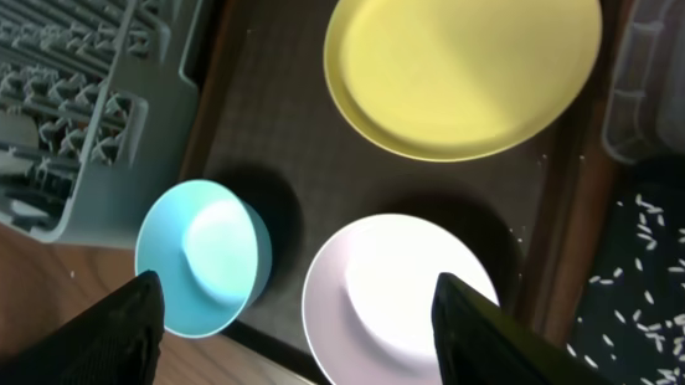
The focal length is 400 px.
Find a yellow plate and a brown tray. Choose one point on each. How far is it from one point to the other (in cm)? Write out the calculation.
Yellow plate: at (463, 42), depth ~ 30.3 cm
Brown tray: at (276, 144), depth ~ 35.6 cm
Difference in the image plane ~ 16.2 cm
Depth difference = 35.6 - 30.3 = 5.3 cm
Total distance = sqrt(difference in the image plane**2 + depth difference**2) = sqrt(16.2**2 + 5.3**2) = 17.0 cm
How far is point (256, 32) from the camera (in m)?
0.39
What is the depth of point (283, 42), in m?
0.37
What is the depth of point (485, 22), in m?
0.30
